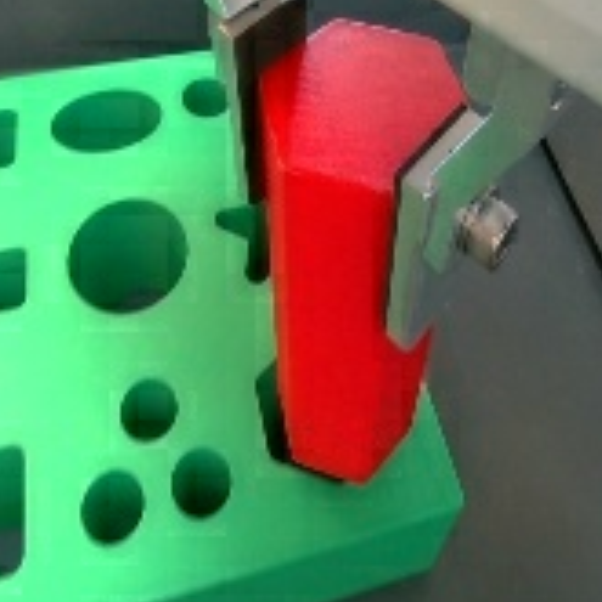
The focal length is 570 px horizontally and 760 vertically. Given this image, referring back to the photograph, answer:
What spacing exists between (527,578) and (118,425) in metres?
0.179

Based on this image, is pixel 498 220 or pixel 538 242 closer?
pixel 498 220

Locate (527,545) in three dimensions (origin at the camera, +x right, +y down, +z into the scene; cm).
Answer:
(10.1, 8.2, 24.8)

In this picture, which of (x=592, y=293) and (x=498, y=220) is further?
(x=592, y=293)

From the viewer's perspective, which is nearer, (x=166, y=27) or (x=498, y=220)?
(x=498, y=220)

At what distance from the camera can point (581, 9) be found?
0.223ft

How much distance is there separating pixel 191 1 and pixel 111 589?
0.994 ft

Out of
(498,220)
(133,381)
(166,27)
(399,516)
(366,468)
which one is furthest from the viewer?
(166,27)

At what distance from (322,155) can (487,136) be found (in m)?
0.033

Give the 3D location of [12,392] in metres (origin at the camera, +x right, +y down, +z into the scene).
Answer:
(-0.110, 0.026, 0.215)

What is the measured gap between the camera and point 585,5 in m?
0.068

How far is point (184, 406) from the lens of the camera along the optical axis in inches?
8.50

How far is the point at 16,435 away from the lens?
206 millimetres

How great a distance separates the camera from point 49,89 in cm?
30.4

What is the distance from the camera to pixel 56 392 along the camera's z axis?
21.6 cm

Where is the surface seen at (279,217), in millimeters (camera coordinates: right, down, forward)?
(-5, -14, 134)

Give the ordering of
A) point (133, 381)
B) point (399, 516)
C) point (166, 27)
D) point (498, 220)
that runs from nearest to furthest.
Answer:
point (498, 220) < point (399, 516) < point (133, 381) < point (166, 27)

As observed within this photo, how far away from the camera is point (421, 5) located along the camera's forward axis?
417mm

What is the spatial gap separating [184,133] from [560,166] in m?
0.239

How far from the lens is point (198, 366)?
0.740ft

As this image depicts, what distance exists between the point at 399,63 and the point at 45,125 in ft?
0.703

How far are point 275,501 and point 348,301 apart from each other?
0.282ft

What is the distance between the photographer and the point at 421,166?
0.114m
